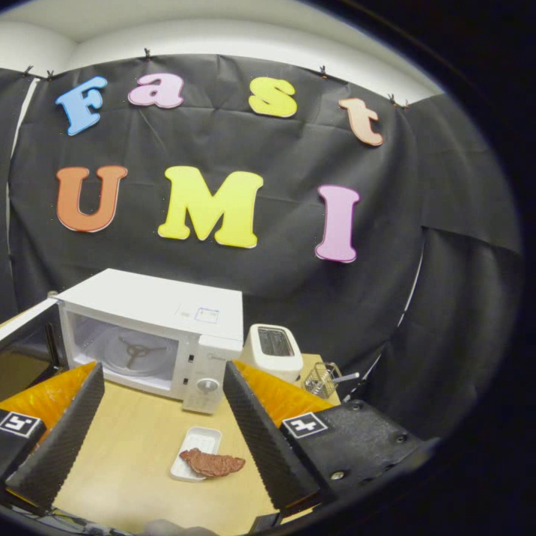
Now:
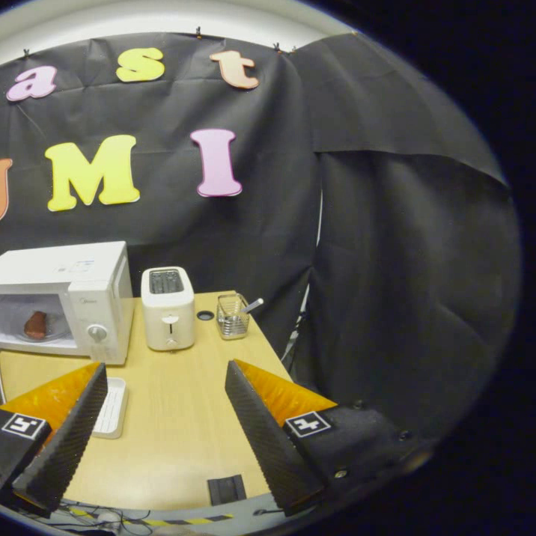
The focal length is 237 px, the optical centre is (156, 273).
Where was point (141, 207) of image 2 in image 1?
[255, 255]
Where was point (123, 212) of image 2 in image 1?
[235, 256]
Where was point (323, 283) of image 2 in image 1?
[393, 357]
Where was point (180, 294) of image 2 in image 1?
[290, 359]
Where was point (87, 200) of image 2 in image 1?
[201, 234]
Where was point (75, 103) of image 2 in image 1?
[203, 125]
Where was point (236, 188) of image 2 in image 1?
[351, 255]
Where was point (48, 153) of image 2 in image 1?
[168, 173]
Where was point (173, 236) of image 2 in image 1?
[279, 291]
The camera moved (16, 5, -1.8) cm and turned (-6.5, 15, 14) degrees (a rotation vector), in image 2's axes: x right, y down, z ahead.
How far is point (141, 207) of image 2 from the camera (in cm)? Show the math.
In image 1: (255, 255)
Lens distortion: too large to triangulate
Estimated depth ≈ 84.9 cm
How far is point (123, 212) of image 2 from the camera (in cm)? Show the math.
In image 1: (235, 256)
Lens distortion: too large to triangulate
Estimated depth ≈ 86.2 cm
